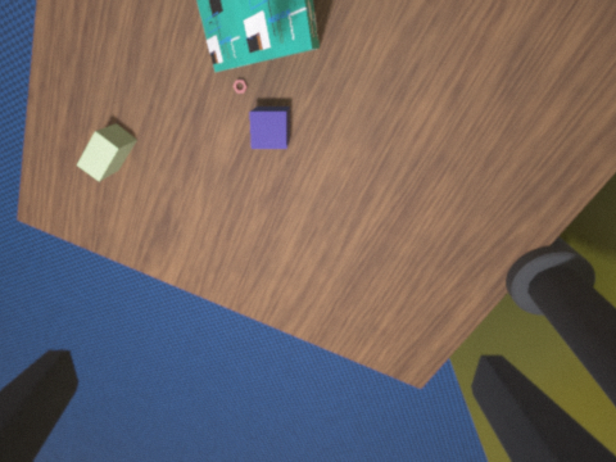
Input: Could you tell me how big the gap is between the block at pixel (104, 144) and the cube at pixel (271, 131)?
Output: about 146 millimetres
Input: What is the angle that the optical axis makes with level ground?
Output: about 64°
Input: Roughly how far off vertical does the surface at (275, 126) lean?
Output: about 90°
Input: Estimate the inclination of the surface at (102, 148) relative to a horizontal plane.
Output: about 1°
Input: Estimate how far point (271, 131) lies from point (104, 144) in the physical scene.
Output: about 184 millimetres
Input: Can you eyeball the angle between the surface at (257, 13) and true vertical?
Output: about 34°
